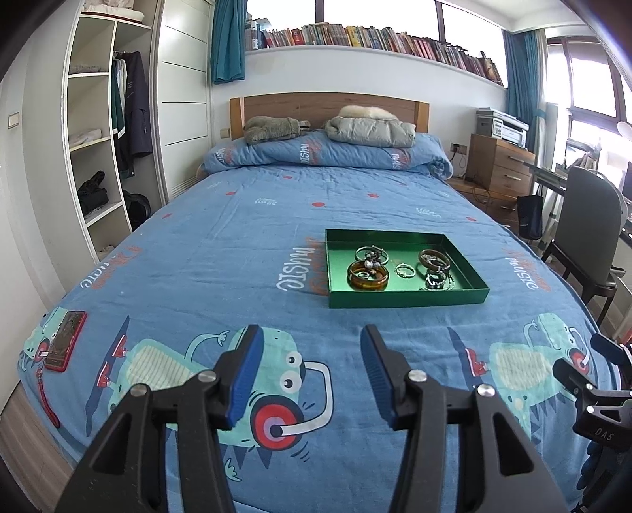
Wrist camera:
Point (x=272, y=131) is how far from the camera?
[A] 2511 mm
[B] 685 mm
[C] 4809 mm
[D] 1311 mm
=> [D] 1311 mm
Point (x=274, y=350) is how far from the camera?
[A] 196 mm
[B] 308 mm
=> [B] 308 mm
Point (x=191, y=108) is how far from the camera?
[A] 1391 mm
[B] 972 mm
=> [A] 1391 mm
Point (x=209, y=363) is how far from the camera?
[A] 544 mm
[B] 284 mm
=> [B] 284 mm
